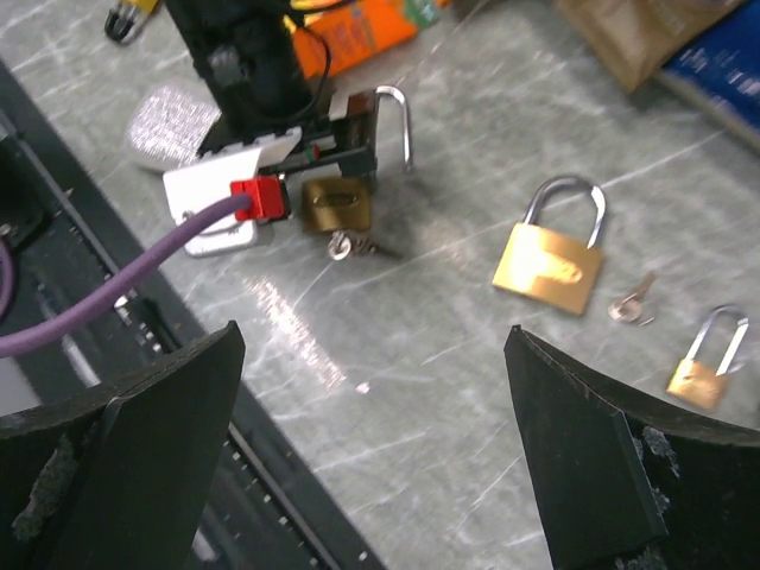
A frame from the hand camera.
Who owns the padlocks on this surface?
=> The photo can't tell me who owns them.
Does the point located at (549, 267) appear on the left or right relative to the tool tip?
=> Right, no doubt.
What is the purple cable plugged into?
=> A red connector
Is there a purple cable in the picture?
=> Yes, there is.
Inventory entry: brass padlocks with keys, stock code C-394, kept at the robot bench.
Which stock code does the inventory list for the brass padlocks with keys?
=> C-394
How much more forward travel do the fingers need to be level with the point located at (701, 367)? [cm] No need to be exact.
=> The point located at (701, 367): 8 cm.
